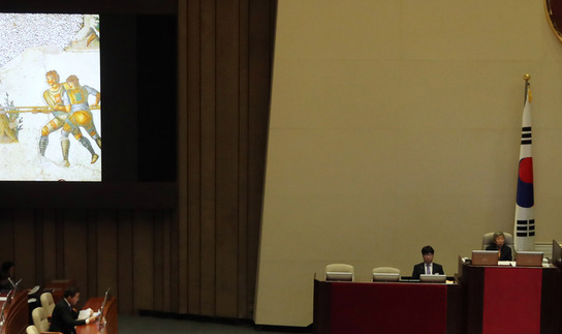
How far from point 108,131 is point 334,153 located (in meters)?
3.23

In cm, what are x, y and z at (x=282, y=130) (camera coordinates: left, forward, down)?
(-2, 1313, -50)

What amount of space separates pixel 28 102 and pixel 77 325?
12.8 feet

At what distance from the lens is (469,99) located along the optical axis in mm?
12974

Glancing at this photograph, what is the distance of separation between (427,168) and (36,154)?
5.55 meters

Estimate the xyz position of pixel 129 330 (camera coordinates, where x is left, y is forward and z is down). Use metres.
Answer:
(2.17, 13.47, 2.34)

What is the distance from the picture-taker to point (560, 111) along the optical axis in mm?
12845

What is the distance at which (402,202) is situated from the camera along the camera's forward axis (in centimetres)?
1313

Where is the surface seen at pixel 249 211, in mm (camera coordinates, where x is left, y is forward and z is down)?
(474, 14141, 669)

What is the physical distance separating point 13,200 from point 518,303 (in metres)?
7.15

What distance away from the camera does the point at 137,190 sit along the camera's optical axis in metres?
13.6

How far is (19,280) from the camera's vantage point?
12.9m

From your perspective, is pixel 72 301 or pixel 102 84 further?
pixel 102 84

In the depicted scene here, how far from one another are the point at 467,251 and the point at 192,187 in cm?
415

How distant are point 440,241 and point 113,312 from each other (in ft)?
15.1

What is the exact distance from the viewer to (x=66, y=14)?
13412mm

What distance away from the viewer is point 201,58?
45.6 ft

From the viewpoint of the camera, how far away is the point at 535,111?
42.2ft

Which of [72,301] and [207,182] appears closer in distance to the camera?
[72,301]

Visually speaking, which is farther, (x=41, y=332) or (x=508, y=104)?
(x=508, y=104)

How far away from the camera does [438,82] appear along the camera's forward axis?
13.0 m
